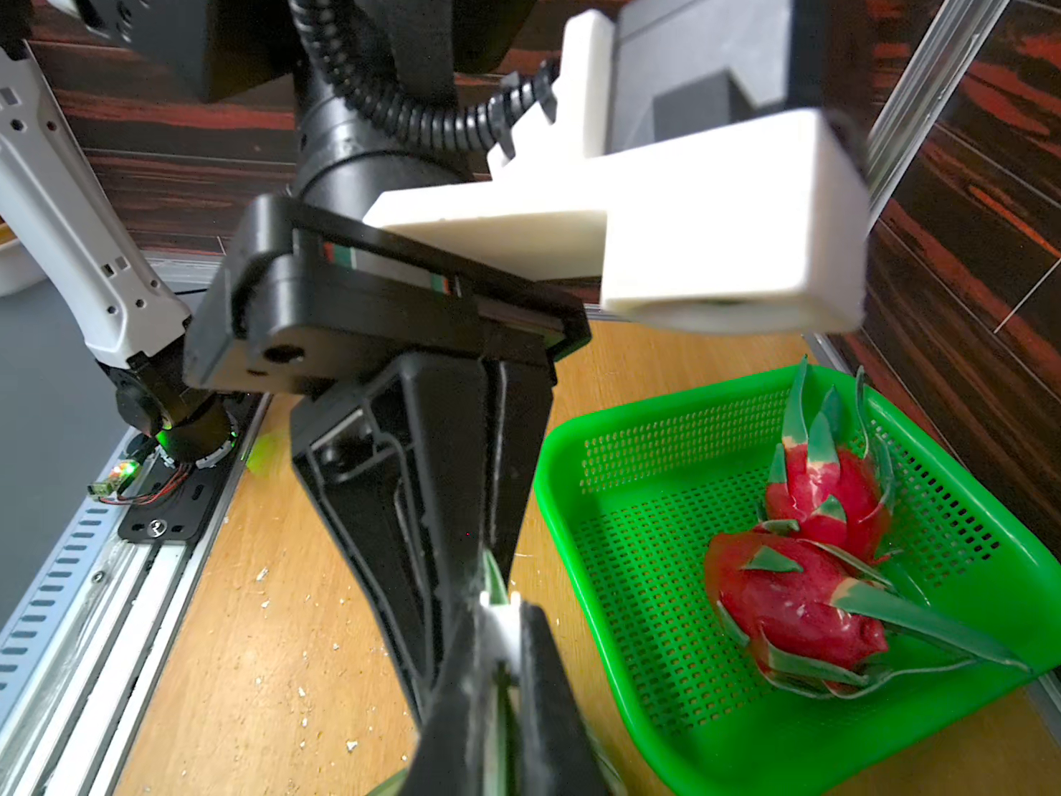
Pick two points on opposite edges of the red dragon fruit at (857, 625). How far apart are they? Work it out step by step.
Real span ≈ 9.6 cm
Endpoints: (816, 697), (885, 579)
Span in pixels = √((885 - 816)² + (697 - 579)²) = 137 px
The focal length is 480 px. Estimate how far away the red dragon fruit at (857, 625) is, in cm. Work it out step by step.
Distance = focal length × real span / span in pixels = 480 × 9.6 / 137 = 33.6 cm
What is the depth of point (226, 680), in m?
0.374
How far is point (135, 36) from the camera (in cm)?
16.0
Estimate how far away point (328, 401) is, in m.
0.122
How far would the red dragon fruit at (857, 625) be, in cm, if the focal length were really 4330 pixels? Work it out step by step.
Distance = focal length × real span / span in pixels = 4330 × 9.6 / 137 = 303.4 cm
